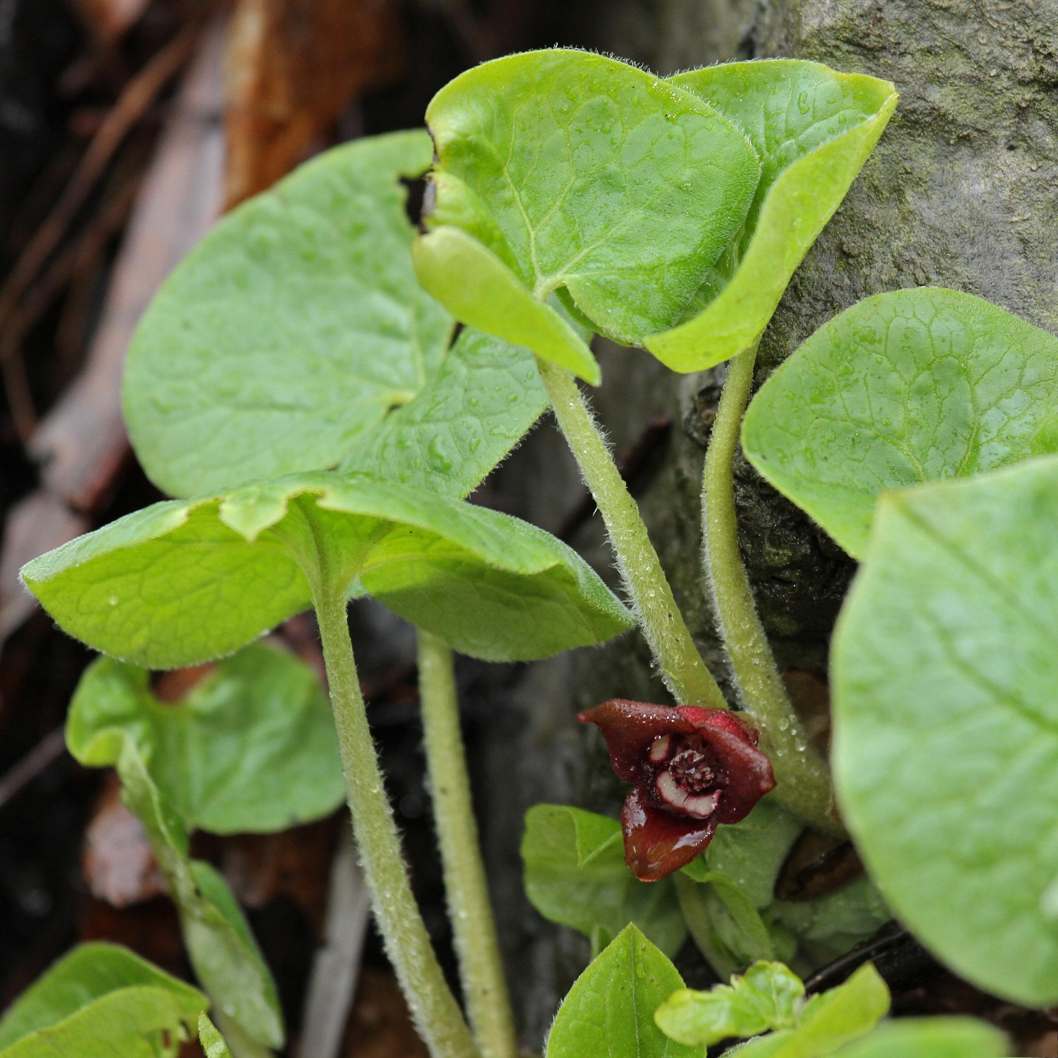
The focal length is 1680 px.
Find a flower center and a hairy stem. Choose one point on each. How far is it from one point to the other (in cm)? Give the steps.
Flower center: at (686, 775), depth ≈ 22.5 cm
Hairy stem: at (744, 619), depth ≈ 23.3 cm
Difference across the image ≈ 2.2 cm
Depth difference = 23.3 − 22.5 = 0.8 cm
Straight-line distance = √(difference across the image² + depth difference²) = √(2.2² + 0.8²) = 2.3 cm
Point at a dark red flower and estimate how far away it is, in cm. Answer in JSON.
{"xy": [679, 779], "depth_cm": 22.6}
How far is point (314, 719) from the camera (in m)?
0.31
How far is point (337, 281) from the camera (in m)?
0.30
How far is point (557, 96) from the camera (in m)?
0.22
